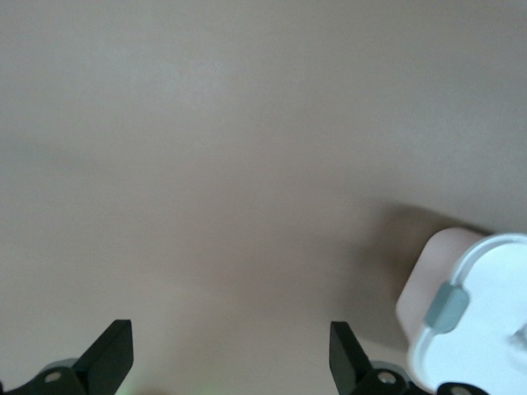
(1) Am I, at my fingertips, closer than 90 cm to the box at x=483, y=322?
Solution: Yes
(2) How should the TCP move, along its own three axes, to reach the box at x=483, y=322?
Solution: Right by 30.8 cm, down by 10.3 cm, forward by 25.8 cm
